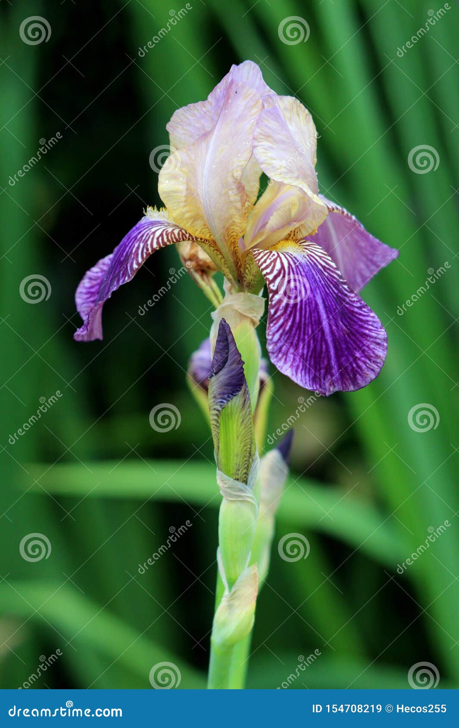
Quick check: width of the iris flower at 261,233? Use inches. 4.5
What's the grasp width for the drooping purple petal at 317,320? Use inches. 1.3
Give me the range from the camera to the drooping purple petal at 317,320. Use inches. 12.3
Tell me how far into the scene the pale yellow standard petal at 216,170 sits, measured from the camera. Use inches. 12.9
What's the distance from my viewpoint to the purple tipped bud at 228,364? Use inches. 12.4
